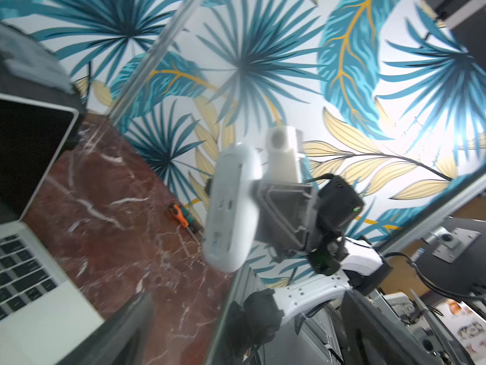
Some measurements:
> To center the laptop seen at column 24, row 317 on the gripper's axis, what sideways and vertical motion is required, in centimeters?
It's 28.7 centimeters left and 17.8 centimeters down.
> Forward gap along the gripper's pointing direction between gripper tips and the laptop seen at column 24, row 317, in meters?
The laptop seen at column 24, row 317 is 0.102 meters ahead.
